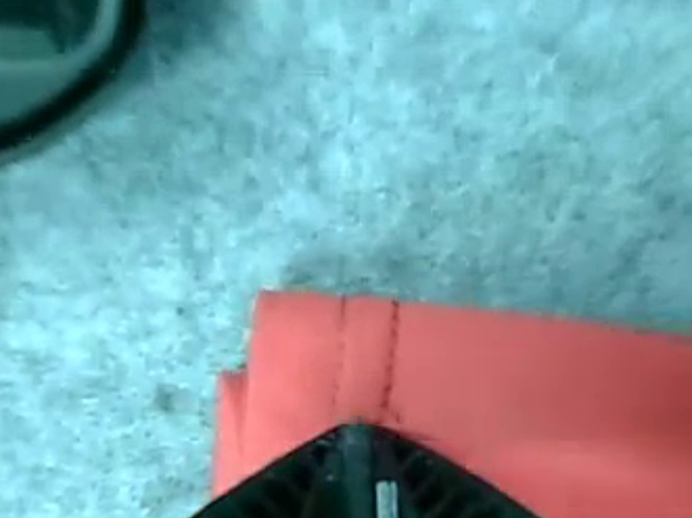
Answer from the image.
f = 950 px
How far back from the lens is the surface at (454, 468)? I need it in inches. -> around 4.8 in
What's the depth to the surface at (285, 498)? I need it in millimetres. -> around 117 mm
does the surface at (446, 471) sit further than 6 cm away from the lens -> yep
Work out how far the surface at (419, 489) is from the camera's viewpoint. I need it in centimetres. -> around 11.9 cm
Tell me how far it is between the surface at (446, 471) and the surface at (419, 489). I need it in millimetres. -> around 5 mm
